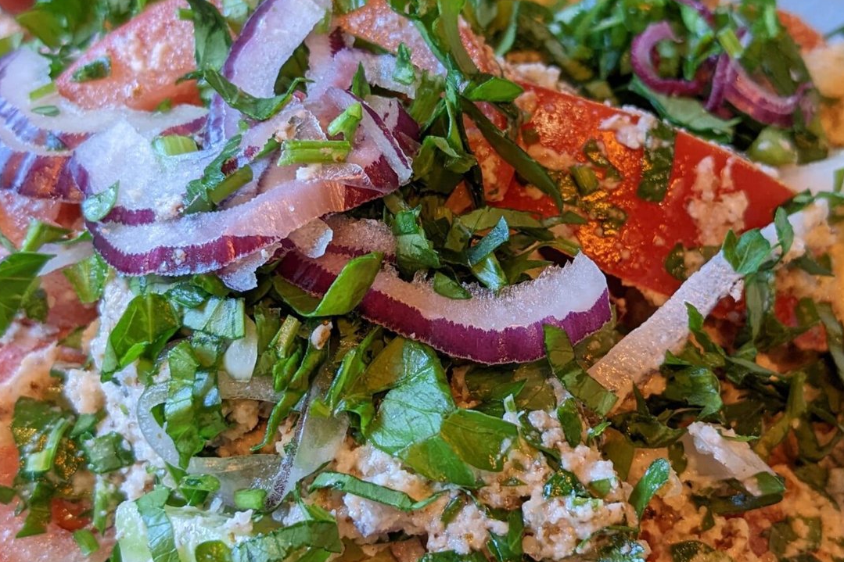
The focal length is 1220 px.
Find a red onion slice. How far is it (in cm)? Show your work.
Pixel: (476, 311)
Edge pixels: (283, 274), (607, 321)
Span in the image = √((607 − 283)² + (321 − 274)²) = 327 px
Physical span ≈ 3.5 cm
Depth = focal length × physical span / span in the image = 1220 × 3.5 / 327 = 13.1 cm
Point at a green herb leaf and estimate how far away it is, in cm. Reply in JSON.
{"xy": [265, 548], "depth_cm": 12.2}
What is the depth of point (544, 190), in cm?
14.2
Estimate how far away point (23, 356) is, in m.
0.149
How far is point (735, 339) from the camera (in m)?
0.147
